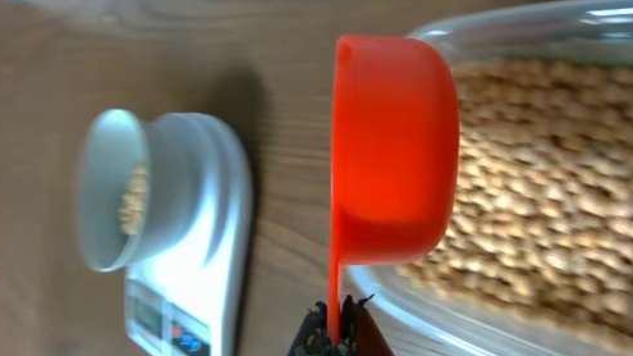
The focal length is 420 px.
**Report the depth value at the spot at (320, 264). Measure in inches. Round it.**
~11 in.

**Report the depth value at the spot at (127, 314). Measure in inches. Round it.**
~18 in.

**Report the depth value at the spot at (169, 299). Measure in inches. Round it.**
~14 in.

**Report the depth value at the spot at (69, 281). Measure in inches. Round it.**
~22 in.

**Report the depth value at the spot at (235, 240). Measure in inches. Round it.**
~12 in.

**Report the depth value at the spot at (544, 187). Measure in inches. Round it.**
~6 in.

